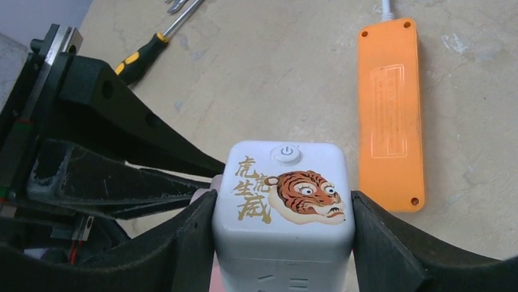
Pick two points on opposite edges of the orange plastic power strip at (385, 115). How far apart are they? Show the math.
Physical size ~ 4.8 cm
Edge pixels: (359, 116), (420, 114)
Size in the image = sqrt((420 - 359)**2 + (116 - 114)**2) = 61 px
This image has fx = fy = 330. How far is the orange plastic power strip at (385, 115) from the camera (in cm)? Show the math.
Distance from the camera = focal length * physical size / size in the image = 330 * 4.8 / 61 = 26.0 cm
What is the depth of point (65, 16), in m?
0.597
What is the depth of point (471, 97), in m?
0.268
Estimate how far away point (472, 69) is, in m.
0.273
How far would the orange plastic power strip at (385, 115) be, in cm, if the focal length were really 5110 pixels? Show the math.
Distance from the camera = focal length * physical size / size in the image = 5110 * 4.8 / 61 = 402.1 cm
